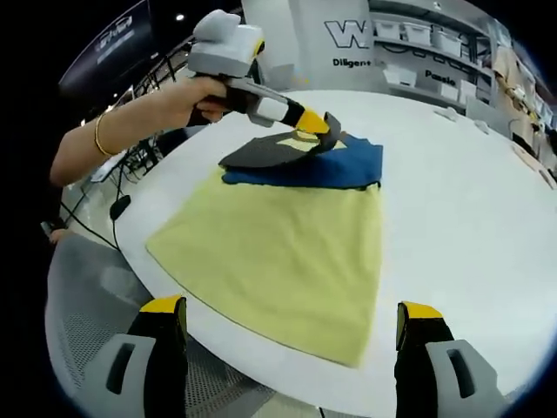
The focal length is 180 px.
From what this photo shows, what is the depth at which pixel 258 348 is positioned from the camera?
0.479 ft

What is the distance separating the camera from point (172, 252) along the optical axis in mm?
246

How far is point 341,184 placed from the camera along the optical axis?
10.82 inches

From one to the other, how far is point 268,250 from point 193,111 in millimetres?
191

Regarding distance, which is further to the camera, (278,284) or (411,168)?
(411,168)

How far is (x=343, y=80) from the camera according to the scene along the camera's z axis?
6.390ft

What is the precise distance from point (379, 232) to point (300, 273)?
4.24 inches

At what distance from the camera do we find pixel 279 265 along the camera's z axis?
0.21m

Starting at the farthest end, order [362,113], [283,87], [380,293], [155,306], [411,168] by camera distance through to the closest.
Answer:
[283,87]
[362,113]
[411,168]
[380,293]
[155,306]

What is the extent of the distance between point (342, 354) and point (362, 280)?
80 mm

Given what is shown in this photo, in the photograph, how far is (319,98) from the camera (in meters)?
0.72

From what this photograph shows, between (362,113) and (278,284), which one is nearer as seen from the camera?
(278,284)

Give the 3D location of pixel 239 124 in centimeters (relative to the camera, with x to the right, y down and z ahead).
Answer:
(-18.7, -36.0, 62.1)

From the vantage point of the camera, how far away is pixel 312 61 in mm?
1862

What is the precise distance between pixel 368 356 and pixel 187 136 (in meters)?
2.76

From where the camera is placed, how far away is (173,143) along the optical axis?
2119 mm

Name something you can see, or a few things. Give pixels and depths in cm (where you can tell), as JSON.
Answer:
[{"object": "garment", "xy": [287, 235], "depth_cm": 23.2}, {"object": "round table", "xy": [470, 209]}]

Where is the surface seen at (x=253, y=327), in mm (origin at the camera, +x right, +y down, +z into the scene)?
(-36, 112, 161)
